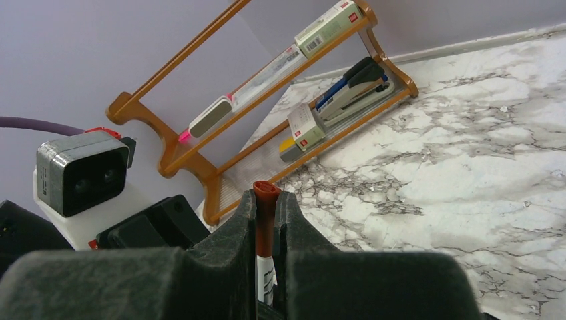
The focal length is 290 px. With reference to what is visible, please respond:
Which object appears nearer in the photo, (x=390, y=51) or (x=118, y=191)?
(x=118, y=191)

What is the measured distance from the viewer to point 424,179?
393 millimetres

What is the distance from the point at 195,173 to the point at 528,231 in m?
0.61

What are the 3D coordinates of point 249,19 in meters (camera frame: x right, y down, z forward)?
(-0.101, -0.400, 0.808)

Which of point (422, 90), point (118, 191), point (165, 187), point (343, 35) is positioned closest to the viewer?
point (118, 191)

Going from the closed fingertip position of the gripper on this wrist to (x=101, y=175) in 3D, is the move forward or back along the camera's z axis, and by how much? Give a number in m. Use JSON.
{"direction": "forward", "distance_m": 0.024}

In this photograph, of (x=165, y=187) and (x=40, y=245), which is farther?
(x=165, y=187)

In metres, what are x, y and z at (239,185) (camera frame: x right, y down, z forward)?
(-0.106, 0.054, 0.681)

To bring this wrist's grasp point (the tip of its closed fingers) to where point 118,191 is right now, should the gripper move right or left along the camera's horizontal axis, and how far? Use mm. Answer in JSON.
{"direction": "left", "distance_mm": 105}

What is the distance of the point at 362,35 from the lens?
1.759 ft

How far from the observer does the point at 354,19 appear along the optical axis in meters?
0.47

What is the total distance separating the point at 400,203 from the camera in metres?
0.39

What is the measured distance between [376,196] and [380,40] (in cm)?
38.7

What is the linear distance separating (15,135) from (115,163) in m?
0.56

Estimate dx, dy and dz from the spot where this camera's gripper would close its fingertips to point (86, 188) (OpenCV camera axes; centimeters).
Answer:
(-11.0, -0.3, 1.9)

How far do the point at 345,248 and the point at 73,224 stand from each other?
322 mm

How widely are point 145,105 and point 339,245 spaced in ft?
1.83

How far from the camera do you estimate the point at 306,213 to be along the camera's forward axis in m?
0.49

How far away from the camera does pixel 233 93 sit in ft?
2.07

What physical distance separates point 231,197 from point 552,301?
555 mm

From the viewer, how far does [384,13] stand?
575 millimetres

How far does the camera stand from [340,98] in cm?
55.8

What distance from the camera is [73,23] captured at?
0.59 meters

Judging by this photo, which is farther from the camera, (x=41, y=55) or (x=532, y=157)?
(x=41, y=55)

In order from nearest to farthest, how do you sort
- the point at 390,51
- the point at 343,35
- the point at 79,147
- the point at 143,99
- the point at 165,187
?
the point at 79,147
the point at 343,35
the point at 390,51
the point at 143,99
the point at 165,187

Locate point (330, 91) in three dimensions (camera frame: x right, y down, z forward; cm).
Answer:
(9.3, -14.4, 59.1)

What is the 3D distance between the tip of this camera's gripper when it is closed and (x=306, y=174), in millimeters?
416
